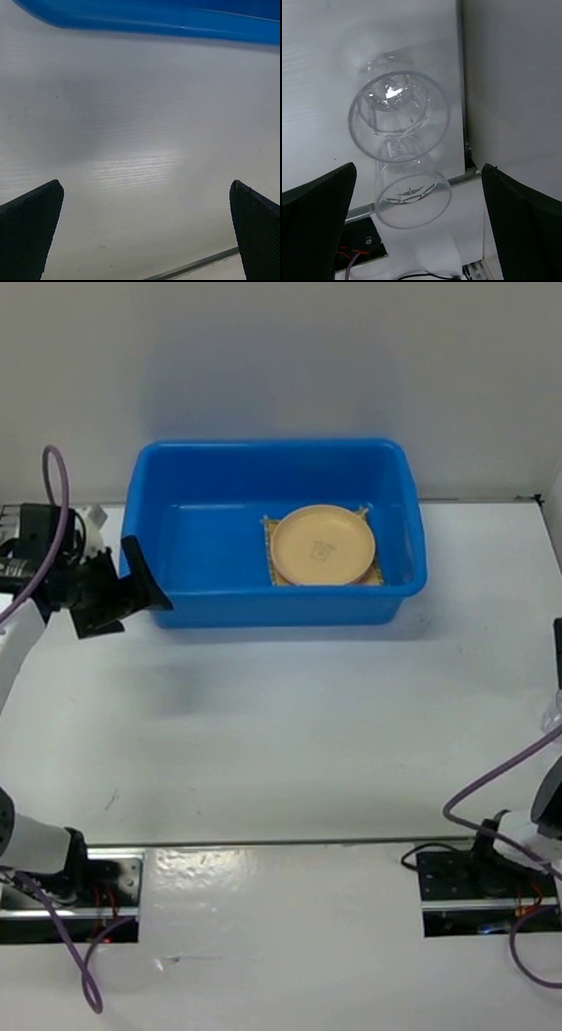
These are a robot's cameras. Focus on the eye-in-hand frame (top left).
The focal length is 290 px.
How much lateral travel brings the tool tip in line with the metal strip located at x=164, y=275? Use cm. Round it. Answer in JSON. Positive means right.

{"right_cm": 2}

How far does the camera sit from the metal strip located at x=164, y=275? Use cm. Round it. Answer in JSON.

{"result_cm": 47}

